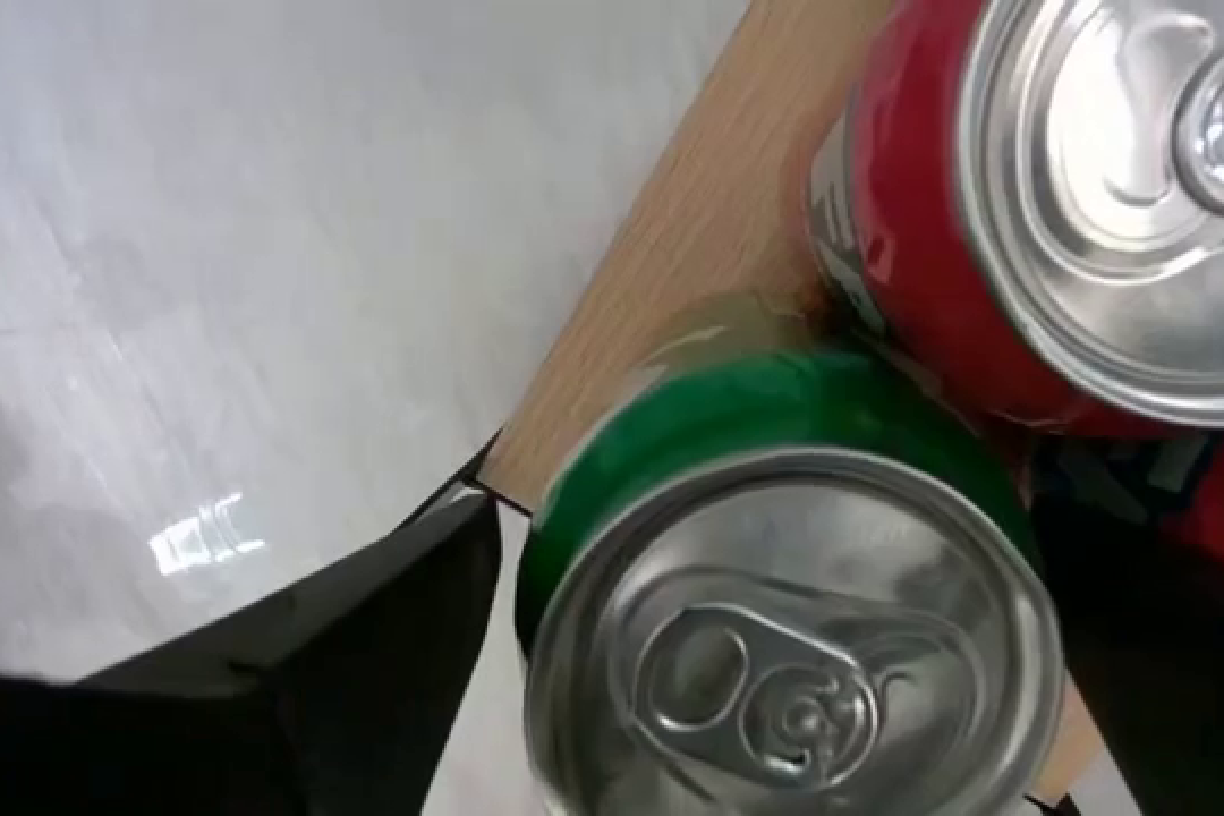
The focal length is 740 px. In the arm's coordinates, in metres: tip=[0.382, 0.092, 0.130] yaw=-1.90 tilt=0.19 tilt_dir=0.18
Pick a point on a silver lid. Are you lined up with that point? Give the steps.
Silver lid: pixel (787, 624)
Where the gripper would land: (775, 535)
Gap right in the image ≈ 0.001 m
Gap up in the image ≈ 0.003 m
Image right, in the arm's axes = (cos(yaw), sin(yaw)) = (cos(-1.90), sin(-1.90)) = (-0.323, -0.946)
Image up, in the arm's axes = (-sin(yaw), cos(yaw)) = (0.946, -0.323)
Move = gap right × image right + gap up × image up = 0.001 × (-0.323, -0.946) + 0.003 × (0.946, -0.323) = (0.003, -0.002) m
Target = tip + move = (0.382, 0.092) + (0.003, -0.002) = (0.385, 0.090) m
Length of the move = √(0.003² + (-0.002)²) = 0.004 m
Lined up (within 0.02 m)? 0.004 < 0.02, so yes
